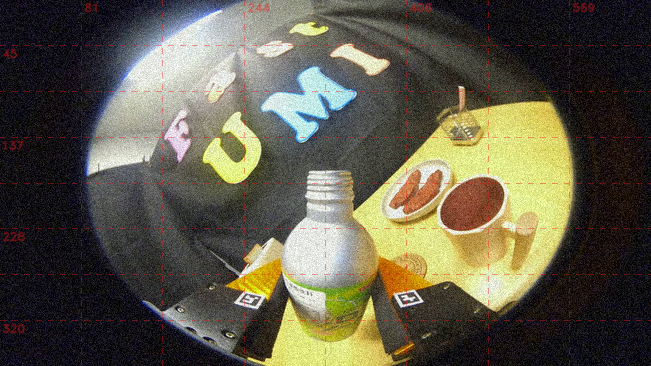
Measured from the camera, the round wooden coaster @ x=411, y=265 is 7.6 in away.
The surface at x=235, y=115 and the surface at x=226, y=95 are 6.8 in apart.
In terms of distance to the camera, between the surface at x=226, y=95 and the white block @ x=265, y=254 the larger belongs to the surface at x=226, y=95.
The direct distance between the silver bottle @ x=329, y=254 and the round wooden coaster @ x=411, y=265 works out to 7.0 in.
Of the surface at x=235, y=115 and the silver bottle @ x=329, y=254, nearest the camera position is the silver bottle @ x=329, y=254.
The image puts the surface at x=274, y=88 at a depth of 21.8 in.
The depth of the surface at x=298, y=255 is 3.5 in.
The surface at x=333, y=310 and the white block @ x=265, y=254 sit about 14.2 in from each other.
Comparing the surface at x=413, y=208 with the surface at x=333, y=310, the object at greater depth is the surface at x=413, y=208.
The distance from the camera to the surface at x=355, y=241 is 3.6 in.
